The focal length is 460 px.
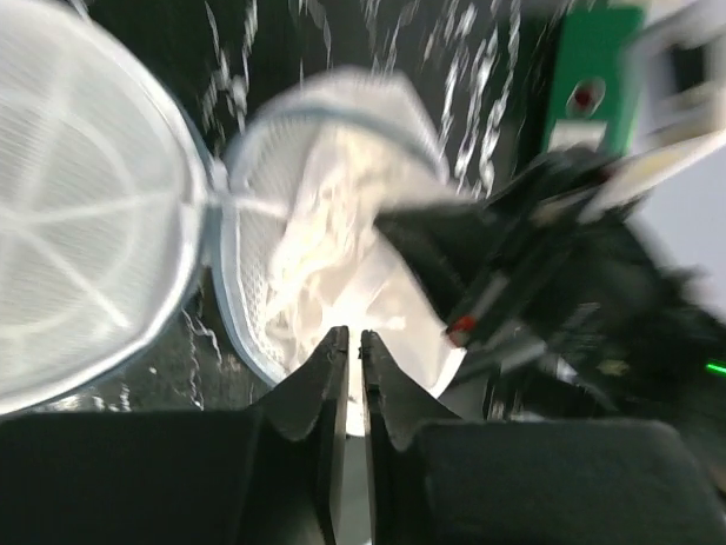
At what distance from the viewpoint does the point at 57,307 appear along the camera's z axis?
0.196m

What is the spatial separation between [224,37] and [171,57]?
0.099ft

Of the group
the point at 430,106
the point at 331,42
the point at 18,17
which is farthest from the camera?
the point at 430,106

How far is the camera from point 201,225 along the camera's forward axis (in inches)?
8.62

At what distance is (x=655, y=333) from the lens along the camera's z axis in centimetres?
16.6

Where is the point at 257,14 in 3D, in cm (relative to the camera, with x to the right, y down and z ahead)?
(-5.4, -13.1, 23.2)

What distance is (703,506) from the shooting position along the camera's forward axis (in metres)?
0.030

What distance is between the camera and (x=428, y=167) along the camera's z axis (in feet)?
0.913

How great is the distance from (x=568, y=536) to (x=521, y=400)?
595 millimetres

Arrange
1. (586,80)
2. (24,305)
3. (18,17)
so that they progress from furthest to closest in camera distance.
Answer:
(586,80) > (24,305) > (18,17)

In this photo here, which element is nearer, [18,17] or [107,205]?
[18,17]

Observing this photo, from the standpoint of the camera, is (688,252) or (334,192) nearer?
(334,192)

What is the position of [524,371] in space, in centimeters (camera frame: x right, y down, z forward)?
(20.0, 12.3, 56.9)

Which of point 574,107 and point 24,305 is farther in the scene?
point 574,107

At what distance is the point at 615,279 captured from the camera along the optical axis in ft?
0.575

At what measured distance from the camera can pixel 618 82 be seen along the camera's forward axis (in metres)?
0.426

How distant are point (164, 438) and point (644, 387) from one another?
18.3cm

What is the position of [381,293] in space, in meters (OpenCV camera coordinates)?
(0.011, 0.013, 0.275)

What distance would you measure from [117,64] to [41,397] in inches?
5.69

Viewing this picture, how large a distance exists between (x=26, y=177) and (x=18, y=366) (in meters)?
0.079

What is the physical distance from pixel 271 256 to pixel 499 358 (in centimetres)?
36.7

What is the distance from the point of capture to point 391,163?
0.828 ft

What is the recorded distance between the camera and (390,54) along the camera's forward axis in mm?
305
